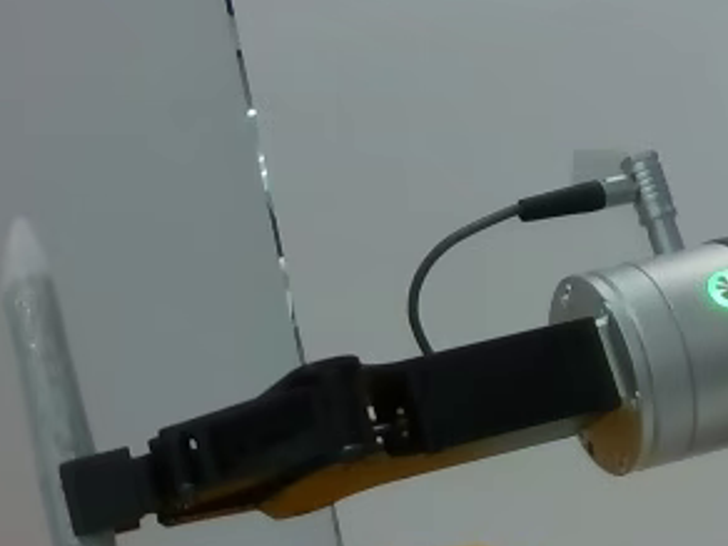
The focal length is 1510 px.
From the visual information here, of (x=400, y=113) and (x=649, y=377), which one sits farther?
(x=400, y=113)

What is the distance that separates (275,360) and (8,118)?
24.1cm

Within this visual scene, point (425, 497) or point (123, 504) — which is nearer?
point (123, 504)

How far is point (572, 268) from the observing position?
85.2 cm

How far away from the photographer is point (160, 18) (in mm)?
855

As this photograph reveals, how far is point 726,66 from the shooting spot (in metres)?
0.819

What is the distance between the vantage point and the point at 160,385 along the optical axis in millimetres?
778

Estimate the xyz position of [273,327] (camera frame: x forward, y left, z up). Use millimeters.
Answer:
(891, 54, -32)

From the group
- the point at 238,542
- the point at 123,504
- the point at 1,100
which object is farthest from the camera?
the point at 238,542

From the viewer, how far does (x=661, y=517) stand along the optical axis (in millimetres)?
838

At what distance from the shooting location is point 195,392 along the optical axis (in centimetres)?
80.5

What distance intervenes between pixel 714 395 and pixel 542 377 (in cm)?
4.6

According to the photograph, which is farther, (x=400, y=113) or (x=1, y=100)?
(x=400, y=113)

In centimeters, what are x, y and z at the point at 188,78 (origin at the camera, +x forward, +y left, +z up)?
(86.8, 10.0, 11.1)

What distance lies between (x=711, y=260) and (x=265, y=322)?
505 mm

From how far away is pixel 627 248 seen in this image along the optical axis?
33.07 inches

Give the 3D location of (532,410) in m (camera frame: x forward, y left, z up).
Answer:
(0.379, -0.042, -0.034)

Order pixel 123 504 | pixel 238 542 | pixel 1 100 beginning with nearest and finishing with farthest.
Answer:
pixel 123 504, pixel 1 100, pixel 238 542

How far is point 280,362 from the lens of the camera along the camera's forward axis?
892mm

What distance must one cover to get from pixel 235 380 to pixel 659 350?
18.87 inches

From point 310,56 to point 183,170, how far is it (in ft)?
0.388

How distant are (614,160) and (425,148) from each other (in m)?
0.110

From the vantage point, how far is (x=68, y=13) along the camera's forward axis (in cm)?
77.8
